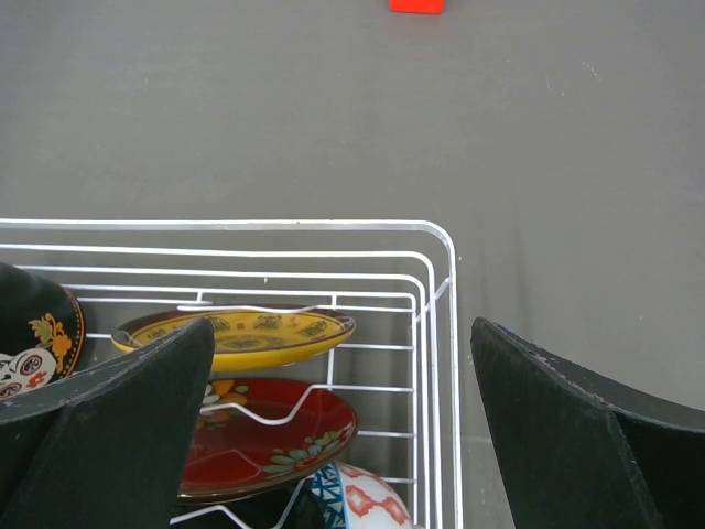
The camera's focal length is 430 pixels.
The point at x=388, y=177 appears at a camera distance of 40 centimeters.
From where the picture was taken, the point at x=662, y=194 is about 38 centimeters away.
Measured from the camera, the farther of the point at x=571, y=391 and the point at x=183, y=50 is the point at x=183, y=50.
